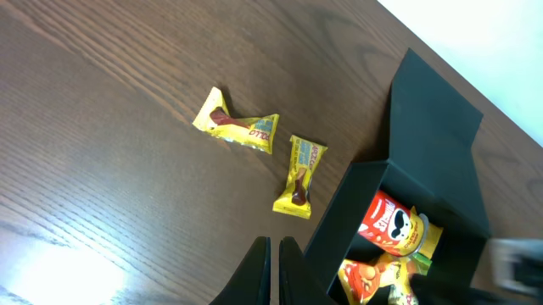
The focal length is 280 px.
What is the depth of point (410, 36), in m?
0.477
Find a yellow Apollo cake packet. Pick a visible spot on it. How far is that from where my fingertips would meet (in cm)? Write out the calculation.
Where the fingertips would meet: pixel (270, 250), depth: about 9.5 cm
Yellow Apollo cake packet: pixel (249, 131), depth: about 33.6 cm
Forward = object depth - fingertip depth = 33.6 - 9.5 = 24.1 cm
Right of the fingertips: about -2.8 cm
Down from the fingertips: about -6.0 cm
Total distance = sqrt(forward^2 + right^2 + down^2) = sqrt(24.1^2 + (-2.8)^2 + (-6.0)^2) = 25.0 cm
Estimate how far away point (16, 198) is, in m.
0.287
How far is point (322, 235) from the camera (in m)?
0.369
